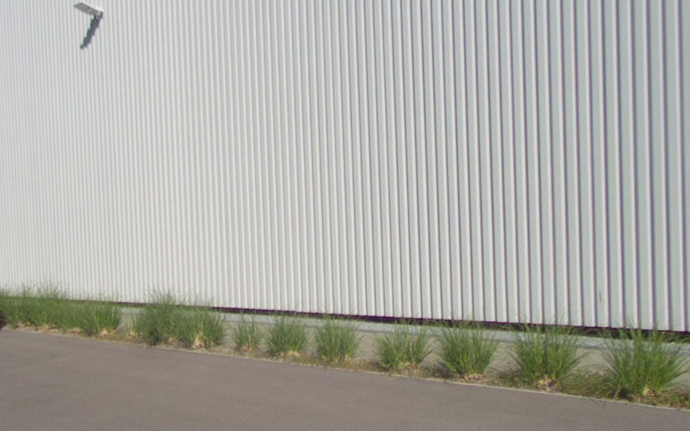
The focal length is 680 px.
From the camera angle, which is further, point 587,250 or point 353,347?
point 587,250

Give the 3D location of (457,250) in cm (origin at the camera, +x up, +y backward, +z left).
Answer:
(-46, -924, -145)

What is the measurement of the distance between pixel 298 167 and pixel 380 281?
2220mm

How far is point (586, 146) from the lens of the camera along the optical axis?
8358 millimetres

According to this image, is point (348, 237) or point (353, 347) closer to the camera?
point (353, 347)

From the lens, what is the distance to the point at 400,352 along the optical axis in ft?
22.8

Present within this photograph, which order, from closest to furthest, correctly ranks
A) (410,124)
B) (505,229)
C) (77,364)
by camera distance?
1. (77,364)
2. (505,229)
3. (410,124)

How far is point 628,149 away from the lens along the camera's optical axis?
812 centimetres

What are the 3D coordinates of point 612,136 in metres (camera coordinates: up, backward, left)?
(0.84, -8.22, -2.97)

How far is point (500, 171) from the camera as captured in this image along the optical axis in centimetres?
893

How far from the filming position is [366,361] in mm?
7713

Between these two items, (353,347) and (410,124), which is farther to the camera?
(410,124)

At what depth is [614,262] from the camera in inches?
324

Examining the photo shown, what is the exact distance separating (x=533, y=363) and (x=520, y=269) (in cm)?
270

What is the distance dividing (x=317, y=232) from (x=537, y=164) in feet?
11.1

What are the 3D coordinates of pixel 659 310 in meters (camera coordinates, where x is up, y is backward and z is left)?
(-1.03, -7.96, -3.40)

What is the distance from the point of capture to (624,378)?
5797mm

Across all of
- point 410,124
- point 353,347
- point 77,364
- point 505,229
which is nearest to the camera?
point 353,347

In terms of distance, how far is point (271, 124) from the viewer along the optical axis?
11.0m

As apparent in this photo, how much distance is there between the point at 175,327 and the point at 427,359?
11.9 ft

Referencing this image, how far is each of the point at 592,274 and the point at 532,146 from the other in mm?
1648

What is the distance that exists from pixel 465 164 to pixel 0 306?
332 inches

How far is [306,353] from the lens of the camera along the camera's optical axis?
7883 mm
